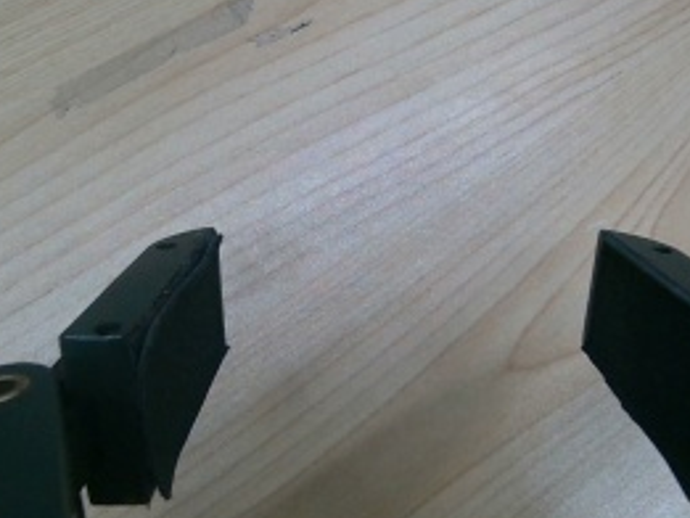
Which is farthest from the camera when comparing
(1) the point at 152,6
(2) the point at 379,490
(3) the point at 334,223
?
(1) the point at 152,6

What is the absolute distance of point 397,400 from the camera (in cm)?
12.3

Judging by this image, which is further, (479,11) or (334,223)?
(479,11)

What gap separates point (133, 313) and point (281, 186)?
0.075 meters

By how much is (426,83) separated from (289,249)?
60mm

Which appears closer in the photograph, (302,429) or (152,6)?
(302,429)

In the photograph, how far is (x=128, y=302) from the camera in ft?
0.242

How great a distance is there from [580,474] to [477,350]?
3.2cm

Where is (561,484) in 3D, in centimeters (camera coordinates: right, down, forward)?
(4.4, 4.6, 11.8)

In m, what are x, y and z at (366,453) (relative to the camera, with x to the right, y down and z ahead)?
(0.004, 0.040, 0.119)

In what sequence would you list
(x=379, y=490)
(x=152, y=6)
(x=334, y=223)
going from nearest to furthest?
(x=379, y=490), (x=334, y=223), (x=152, y=6)

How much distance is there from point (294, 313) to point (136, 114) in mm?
68

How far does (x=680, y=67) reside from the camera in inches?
6.16

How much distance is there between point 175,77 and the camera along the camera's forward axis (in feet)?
0.501

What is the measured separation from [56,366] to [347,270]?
7.4 cm

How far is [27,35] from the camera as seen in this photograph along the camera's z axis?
0.514 ft

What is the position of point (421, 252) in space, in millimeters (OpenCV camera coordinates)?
(18, -2, 136)

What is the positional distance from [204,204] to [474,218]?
0.066 meters

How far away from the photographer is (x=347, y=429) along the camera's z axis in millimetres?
121

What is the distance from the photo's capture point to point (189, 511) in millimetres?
115

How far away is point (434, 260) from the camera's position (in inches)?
5.31

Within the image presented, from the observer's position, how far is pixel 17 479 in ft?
0.171

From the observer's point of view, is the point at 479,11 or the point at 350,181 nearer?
the point at 350,181
